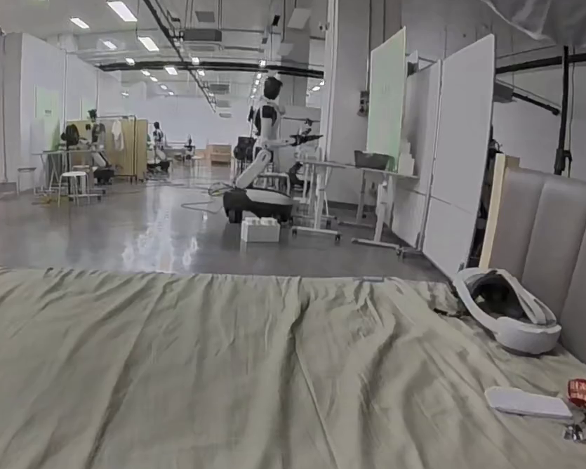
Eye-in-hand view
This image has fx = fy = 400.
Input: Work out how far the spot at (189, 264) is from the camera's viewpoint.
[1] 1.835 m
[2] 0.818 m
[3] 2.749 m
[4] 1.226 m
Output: 3
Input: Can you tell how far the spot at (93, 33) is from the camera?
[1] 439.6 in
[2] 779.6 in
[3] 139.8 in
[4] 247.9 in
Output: 4
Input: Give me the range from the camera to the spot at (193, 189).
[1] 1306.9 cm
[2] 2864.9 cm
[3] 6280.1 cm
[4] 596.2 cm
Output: 4
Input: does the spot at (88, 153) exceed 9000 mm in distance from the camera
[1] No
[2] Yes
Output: 1
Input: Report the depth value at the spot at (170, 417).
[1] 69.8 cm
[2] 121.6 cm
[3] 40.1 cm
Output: 3
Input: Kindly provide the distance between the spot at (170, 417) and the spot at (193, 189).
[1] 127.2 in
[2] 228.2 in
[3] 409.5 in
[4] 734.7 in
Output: 2
